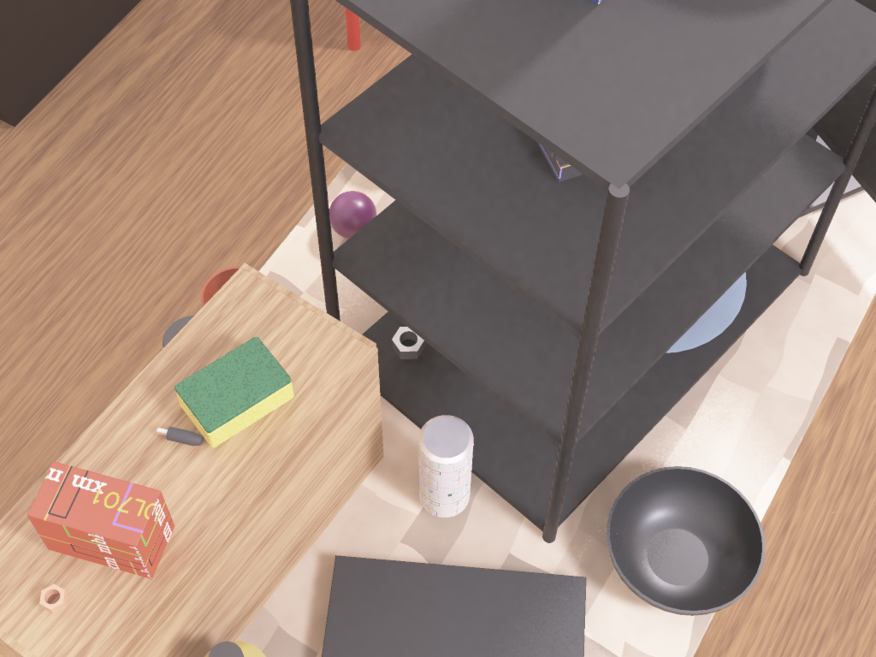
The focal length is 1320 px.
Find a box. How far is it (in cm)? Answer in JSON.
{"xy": [102, 519], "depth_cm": 105.4}
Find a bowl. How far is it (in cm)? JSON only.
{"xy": [685, 541], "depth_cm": 136.2}
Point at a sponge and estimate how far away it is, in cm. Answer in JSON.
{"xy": [234, 391], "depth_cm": 116.0}
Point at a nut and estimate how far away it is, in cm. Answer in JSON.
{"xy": [50, 592], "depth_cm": 109.1}
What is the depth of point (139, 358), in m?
2.38
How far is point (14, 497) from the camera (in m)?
2.23
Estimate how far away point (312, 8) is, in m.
2.84
